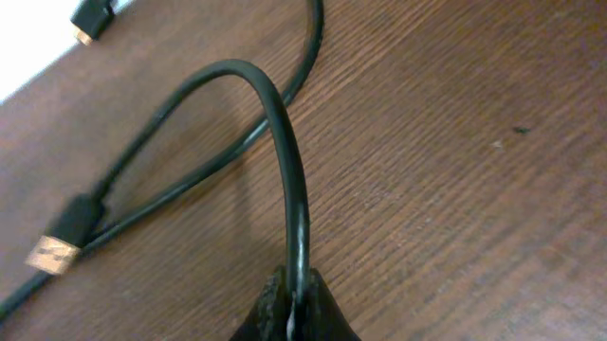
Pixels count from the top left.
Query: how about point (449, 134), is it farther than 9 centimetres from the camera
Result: Yes
